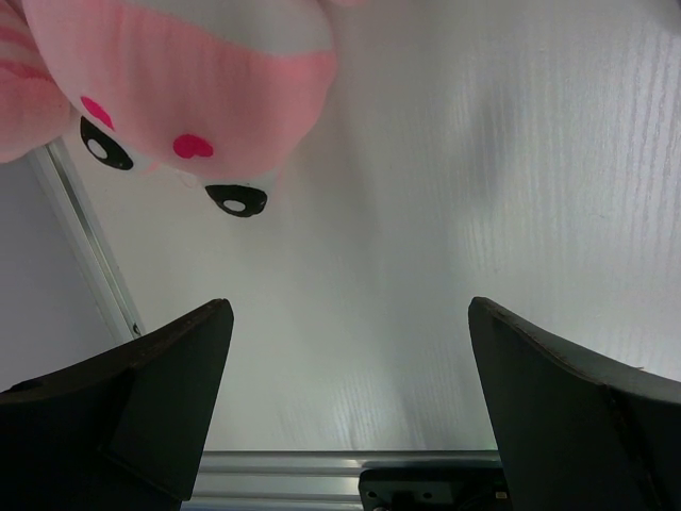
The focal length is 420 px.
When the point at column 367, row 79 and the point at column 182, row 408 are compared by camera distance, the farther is the point at column 367, row 79.
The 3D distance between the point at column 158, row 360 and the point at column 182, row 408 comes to 0.02 m.
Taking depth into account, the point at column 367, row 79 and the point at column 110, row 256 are 0.20 m apart.
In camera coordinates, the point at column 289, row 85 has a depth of 0.15 m.
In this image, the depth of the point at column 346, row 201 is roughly 0.22 m.
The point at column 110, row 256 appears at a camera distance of 0.27 m.
